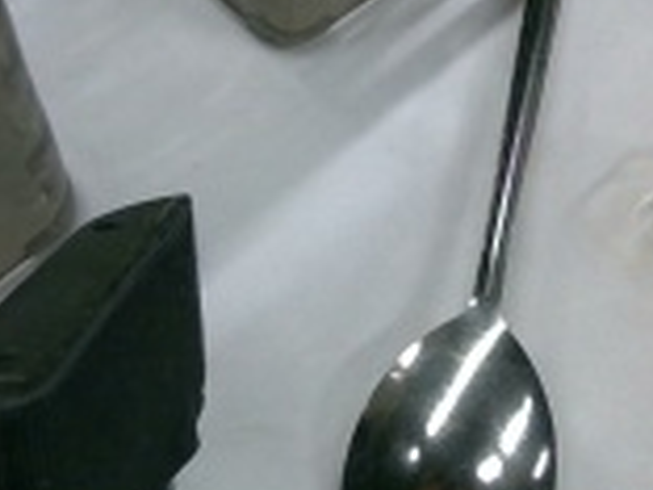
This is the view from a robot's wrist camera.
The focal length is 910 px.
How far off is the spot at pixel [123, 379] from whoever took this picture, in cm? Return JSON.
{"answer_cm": 7.9}
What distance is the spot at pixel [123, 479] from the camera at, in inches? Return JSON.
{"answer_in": 3.1}
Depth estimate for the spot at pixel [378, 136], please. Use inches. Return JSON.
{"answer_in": 7.7}
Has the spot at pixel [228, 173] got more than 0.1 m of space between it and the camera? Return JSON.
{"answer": true}
